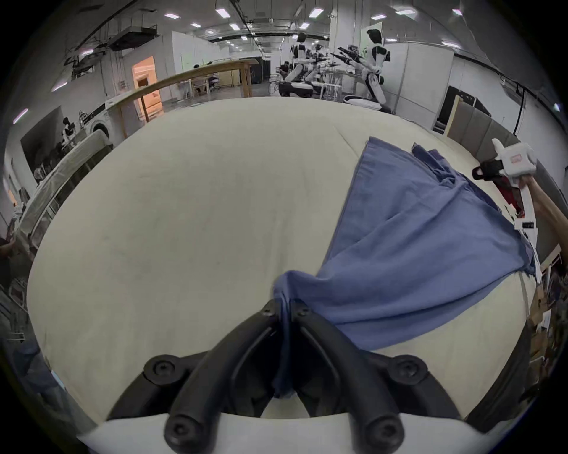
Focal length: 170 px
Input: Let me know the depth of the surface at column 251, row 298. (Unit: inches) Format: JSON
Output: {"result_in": 4.5}
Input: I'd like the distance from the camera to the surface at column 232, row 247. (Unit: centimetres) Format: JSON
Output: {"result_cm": 14.3}
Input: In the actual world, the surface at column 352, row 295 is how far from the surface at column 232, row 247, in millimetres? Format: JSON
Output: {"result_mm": 115}
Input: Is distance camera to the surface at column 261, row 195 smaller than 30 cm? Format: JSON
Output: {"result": true}
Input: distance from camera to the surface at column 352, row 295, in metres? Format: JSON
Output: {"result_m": 0.134}
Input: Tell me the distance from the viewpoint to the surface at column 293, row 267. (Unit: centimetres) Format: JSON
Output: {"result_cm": 13.3}
